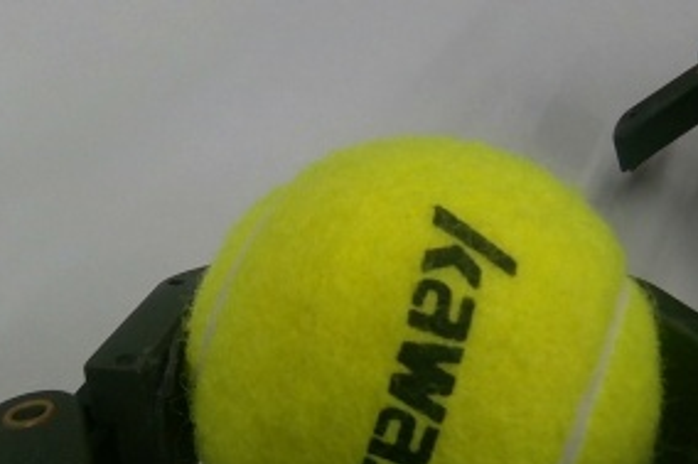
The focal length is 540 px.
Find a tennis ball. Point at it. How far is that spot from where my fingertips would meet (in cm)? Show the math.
Where the fingertips would meet: pixel (391, 304), depth ~ 11.2 cm
Tennis ball: pixel (421, 349), depth ~ 4.3 cm
Ahead = object depth - fingertip depth = 4.3 - 11.2 = -6.9 cm
Right of the fingertips ~ -0.4 cm
Down from the fingertips ~ 0.2 cm
Total distance = sqrt(ahead**2 + right**2 + down**2) = sqrt((-6.9)**2 + (-0.4)**2 + 0.2**2) = 6.9 cm
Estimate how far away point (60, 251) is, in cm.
17.1
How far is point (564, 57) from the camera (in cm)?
26.7
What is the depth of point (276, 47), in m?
0.229
